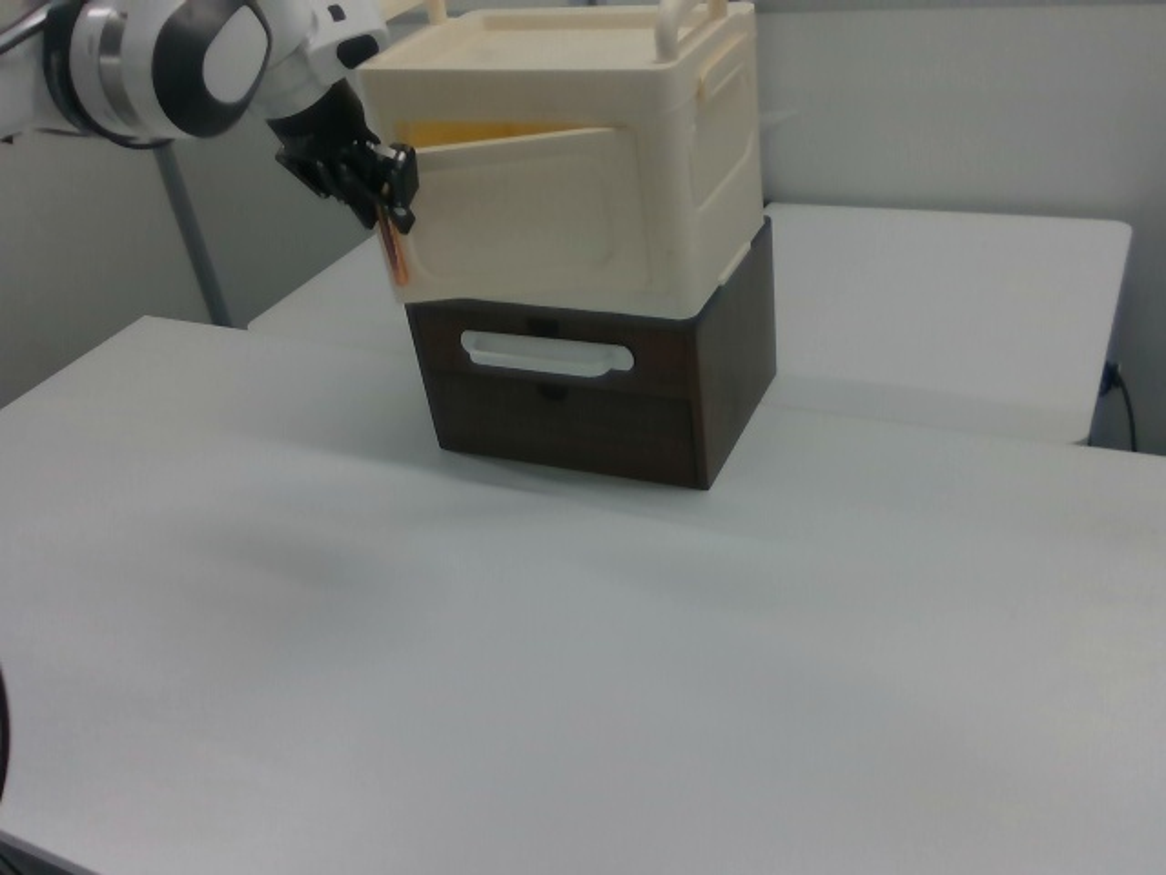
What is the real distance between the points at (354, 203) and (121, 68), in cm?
30.4
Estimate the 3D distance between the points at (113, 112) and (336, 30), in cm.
18.6
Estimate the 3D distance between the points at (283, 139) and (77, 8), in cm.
18.6
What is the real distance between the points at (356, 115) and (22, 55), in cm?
25.4
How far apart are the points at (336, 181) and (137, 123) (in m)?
0.238
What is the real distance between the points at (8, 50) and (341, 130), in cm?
25.0
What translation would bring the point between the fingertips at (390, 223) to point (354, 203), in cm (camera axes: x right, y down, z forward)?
-3.0, -1.4, -2.4
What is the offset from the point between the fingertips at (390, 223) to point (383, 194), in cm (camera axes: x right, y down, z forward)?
0.5, -1.4, -6.4
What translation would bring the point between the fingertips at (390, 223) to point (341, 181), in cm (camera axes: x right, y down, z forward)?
-3.5, -2.8, -5.2
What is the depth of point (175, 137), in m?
0.779
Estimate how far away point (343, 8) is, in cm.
87.5
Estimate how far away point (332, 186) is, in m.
0.993
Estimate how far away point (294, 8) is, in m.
0.830
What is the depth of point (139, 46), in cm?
73.0
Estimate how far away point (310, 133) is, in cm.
89.9
